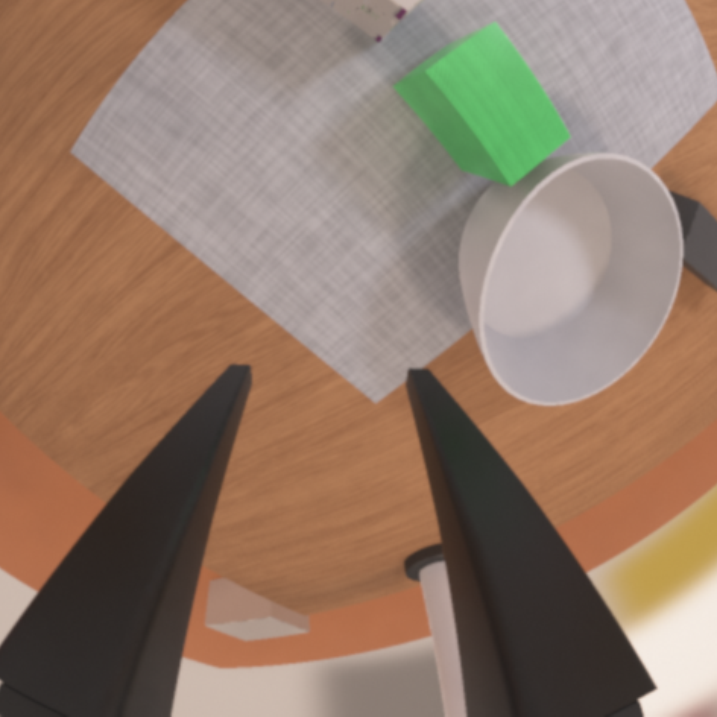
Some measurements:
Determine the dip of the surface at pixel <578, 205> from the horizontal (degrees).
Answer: about 0°
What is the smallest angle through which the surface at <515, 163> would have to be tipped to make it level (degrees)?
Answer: about 0°
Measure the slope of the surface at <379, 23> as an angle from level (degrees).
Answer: about 90°
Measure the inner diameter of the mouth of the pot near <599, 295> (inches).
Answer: about 6.4in
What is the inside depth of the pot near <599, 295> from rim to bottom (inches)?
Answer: about 2.5in
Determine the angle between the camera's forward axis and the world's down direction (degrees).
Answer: about 35°
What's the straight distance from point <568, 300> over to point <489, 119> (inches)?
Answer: about 7.1in
